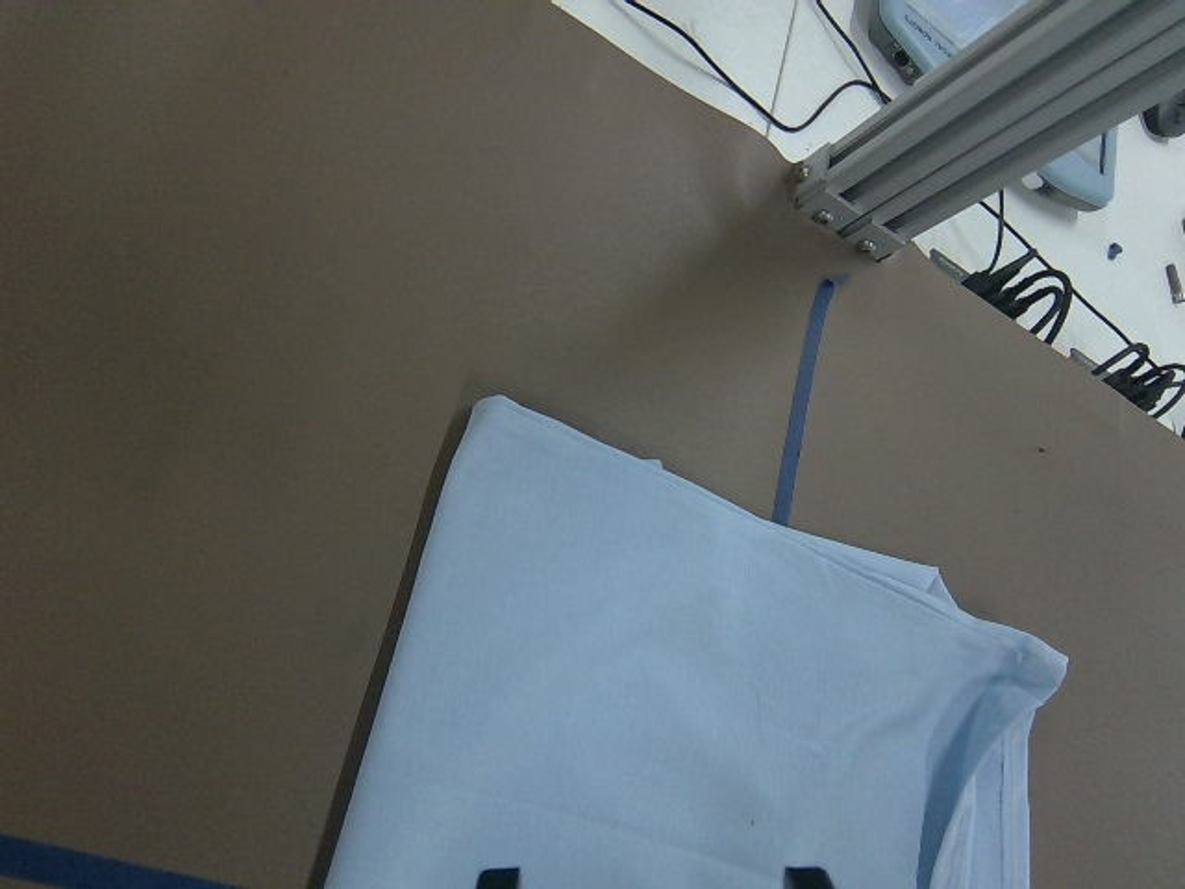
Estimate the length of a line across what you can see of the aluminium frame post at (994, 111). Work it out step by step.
Real size ≈ 6.5 cm
Edges: (961, 53), (1029, 172)
Size in pixels = √((1029 − 961)² + (172 − 53)²) = 137 px
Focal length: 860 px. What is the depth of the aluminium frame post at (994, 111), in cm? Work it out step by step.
Depth = focal length × real size / size in pixels = 860 × 6.5 / 137 = 40.8 cm
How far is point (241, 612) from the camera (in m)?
0.289
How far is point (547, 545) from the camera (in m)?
0.350
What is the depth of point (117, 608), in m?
0.272
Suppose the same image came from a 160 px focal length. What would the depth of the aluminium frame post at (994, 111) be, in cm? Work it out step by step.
Depth = focal length × real size / size in pixels = 160 × 6.5 / 137 = 7.6 cm
